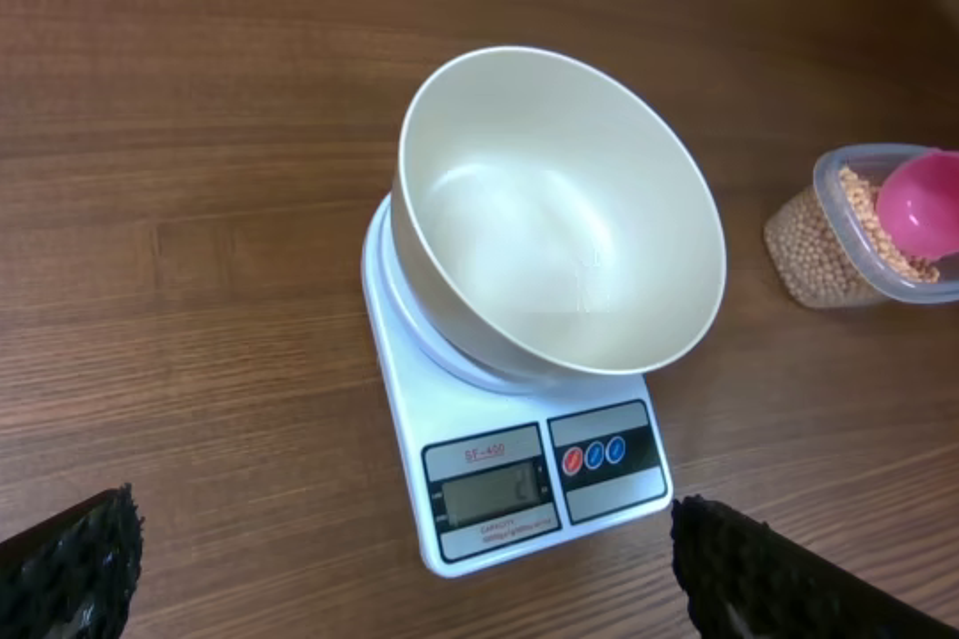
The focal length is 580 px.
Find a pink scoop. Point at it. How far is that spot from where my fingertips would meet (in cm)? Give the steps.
Where the fingertips would meet: pixel (414, 525), depth ≈ 9.5 cm
Pink scoop: pixel (935, 192), depth ≈ 37.7 cm
Forward = object depth - fingertip depth = 37.7 - 9.5 = 28.2 cm
Right of the fingertips ≈ 34.2 cm
Down from the fingertips ≈ -11.9 cm
Straight-line distance = √(forward² + right² + down²) = √(28.2² + 34.2² + (-11.9)²) = 45.9 cm
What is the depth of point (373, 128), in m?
0.367
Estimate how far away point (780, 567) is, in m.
0.073
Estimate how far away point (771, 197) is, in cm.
47.4
